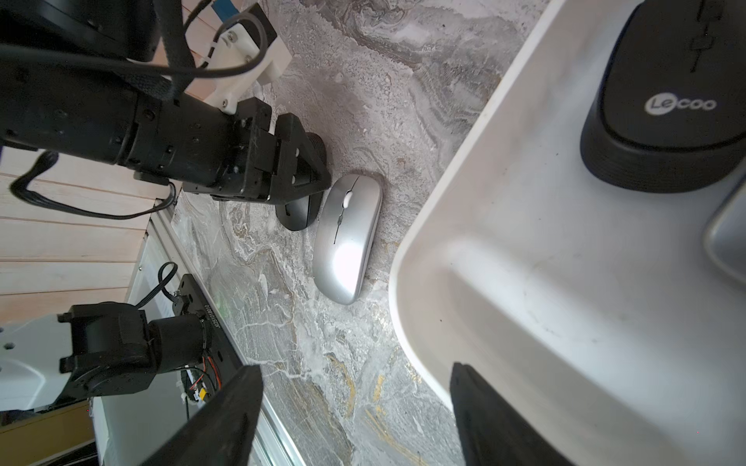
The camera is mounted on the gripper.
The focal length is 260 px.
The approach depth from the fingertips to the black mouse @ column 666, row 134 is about 6.0 cm.
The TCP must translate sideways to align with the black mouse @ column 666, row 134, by 13.7 cm right.
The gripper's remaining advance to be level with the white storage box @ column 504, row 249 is 8.7 cm.
